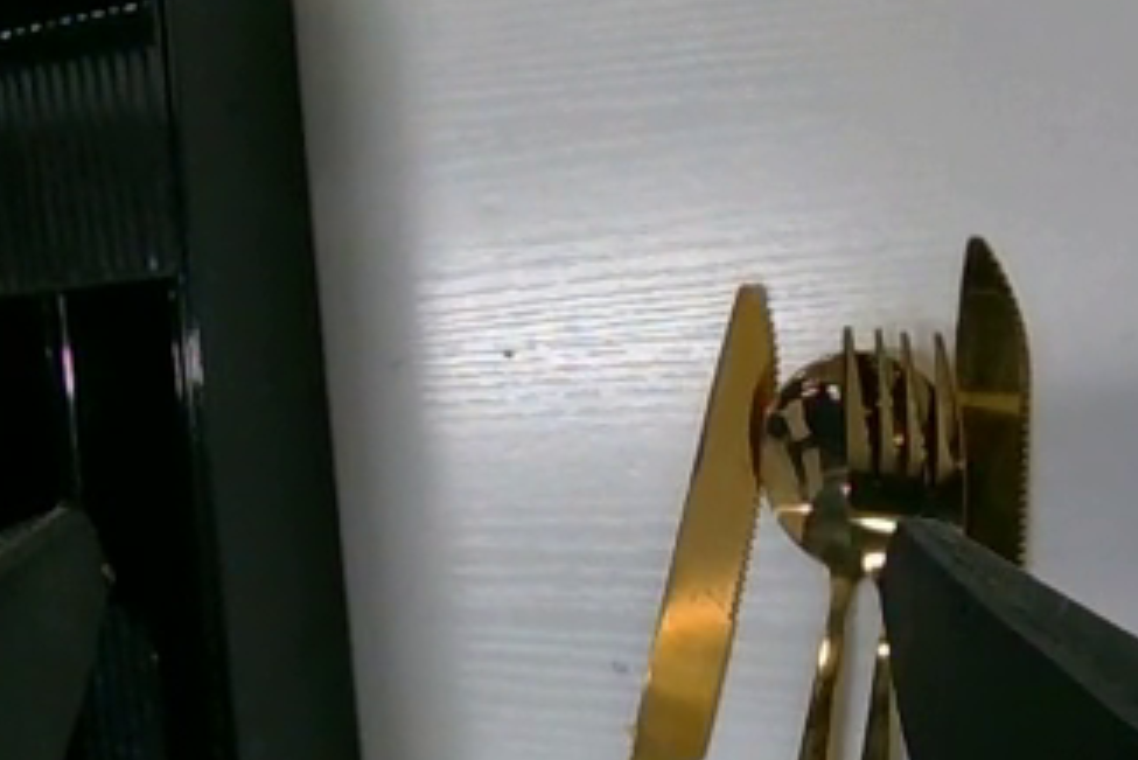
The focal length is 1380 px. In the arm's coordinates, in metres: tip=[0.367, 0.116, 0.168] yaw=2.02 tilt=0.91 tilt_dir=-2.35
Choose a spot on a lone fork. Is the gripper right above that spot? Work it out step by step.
Lone fork: pixel (901, 397)
Spot straight below the gripper: (786, 446)
Offset right in the picture ~ 0.022 m
Offset up in the picture ~ 0.011 m
Picture right, in the arm's axes = (cos(yaw), sin(yaw)) = (cos(2.02), sin(2.02)) = (-0.434, 0.901)
Picture up, in the arm's axes = (-sin(yaw), cos(yaw)) = (-0.901, -0.434)
Move = offset right * picture right + offset up * picture up = 0.022 * (-0.434, 0.901) + 0.011 * (-0.901, -0.434) = (-0.019, 0.015) m
Goal = tip + move = (0.367, 0.116) + (-0.019, 0.015) = (0.348, 0.131) m
Distance to move = sqrt((-0.019)**2 + 0.015**2) = 0.024 m
Lined up (within 0.02 m)? 0.024 >= 0.02, so no
